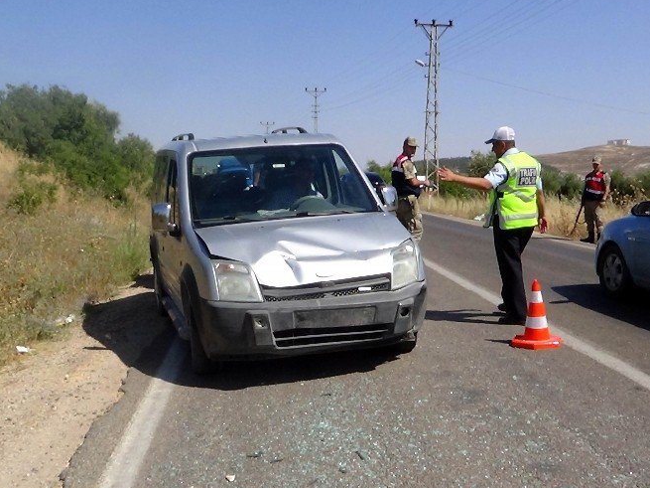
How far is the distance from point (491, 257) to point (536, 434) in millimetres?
9718

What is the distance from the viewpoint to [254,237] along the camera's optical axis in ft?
20.4

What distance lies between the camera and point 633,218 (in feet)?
29.3

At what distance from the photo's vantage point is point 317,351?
5942mm

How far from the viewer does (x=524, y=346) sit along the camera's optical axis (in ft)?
22.5

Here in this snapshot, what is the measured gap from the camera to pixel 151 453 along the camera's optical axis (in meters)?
4.79

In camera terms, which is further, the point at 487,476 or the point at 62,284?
the point at 62,284

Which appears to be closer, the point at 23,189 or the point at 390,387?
the point at 390,387

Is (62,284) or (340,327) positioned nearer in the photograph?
(340,327)

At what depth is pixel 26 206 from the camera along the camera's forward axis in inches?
679

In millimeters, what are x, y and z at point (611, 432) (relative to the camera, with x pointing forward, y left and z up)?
(4707, -1669, -1097)

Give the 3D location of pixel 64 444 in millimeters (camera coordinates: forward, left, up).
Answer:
(5084, 1649, -1266)

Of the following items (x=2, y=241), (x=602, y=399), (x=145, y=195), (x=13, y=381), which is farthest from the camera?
(x=145, y=195)

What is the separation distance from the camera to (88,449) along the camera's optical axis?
493cm

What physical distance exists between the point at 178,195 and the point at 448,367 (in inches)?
110

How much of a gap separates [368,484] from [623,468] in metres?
1.32

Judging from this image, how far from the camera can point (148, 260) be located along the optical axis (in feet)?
45.6

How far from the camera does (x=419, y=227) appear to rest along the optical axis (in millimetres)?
13048

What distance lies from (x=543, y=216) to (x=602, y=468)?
4.34 meters

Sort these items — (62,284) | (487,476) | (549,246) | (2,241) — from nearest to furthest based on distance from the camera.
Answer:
(487,476)
(62,284)
(2,241)
(549,246)

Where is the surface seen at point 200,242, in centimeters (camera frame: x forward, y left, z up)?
(630, 97, 2)

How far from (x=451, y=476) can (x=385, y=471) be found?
0.35 m

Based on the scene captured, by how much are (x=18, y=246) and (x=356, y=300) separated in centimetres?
779
